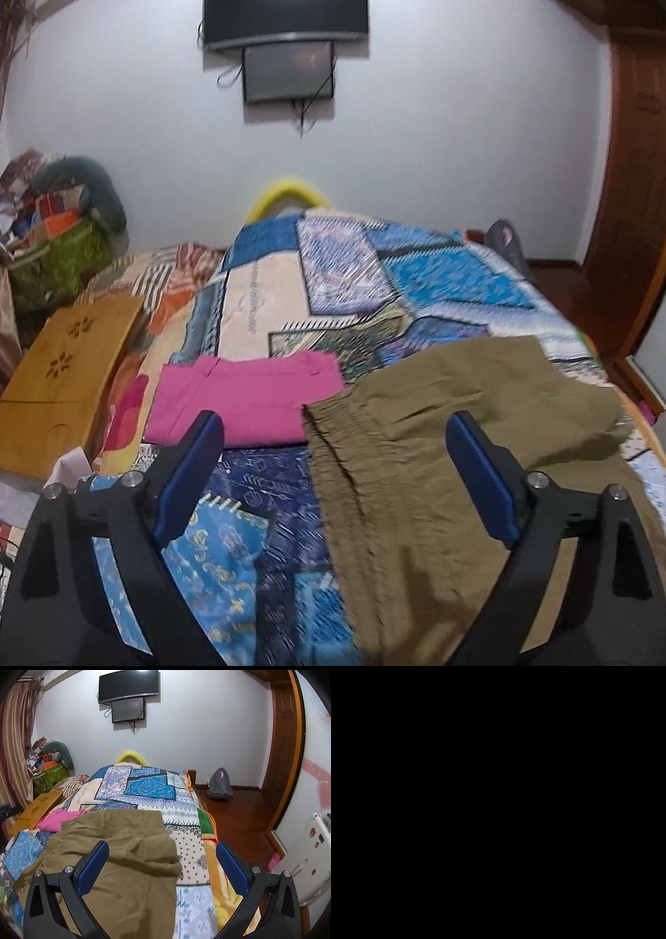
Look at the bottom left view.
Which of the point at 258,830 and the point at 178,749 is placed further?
the point at 178,749

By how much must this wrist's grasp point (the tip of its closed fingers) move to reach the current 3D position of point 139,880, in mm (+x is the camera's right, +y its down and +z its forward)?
(-50, 120, 108)

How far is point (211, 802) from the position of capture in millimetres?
1538

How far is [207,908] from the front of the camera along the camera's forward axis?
19.5 centimetres

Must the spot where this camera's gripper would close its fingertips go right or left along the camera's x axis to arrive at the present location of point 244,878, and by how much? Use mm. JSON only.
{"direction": "right", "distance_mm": 52}

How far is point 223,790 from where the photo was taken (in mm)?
1427

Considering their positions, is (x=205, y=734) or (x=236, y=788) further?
(x=236, y=788)

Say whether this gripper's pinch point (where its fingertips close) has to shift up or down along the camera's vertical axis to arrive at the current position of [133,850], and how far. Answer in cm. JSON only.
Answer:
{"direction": "down", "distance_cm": 5.9}

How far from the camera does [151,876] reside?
0.853 ft

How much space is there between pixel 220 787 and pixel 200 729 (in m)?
0.787

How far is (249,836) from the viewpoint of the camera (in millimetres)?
1048

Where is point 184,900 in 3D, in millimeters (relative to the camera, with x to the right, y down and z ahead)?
(49, 204, 221)

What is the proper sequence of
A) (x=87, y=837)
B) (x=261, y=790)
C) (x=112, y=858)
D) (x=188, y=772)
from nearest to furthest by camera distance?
(x=112, y=858)
(x=87, y=837)
(x=188, y=772)
(x=261, y=790)

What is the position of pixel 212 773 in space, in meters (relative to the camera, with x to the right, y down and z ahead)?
(0.715, -0.486, 1.692)

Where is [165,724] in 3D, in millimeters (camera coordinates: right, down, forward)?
(41, -999, 1313)

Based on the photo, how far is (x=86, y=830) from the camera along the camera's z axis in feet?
1.100

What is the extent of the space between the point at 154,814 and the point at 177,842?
0.426 ft

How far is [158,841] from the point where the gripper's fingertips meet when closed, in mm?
175

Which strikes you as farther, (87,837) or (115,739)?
(115,739)

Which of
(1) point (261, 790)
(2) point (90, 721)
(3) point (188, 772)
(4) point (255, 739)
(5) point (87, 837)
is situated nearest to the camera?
(5) point (87, 837)

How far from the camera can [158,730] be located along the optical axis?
4.456 feet

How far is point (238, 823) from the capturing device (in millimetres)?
1207

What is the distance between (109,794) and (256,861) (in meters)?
1.207

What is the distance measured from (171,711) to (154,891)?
1652mm

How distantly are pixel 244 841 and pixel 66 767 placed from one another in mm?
2421

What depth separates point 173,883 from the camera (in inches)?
9.96

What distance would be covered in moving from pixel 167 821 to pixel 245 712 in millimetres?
1934
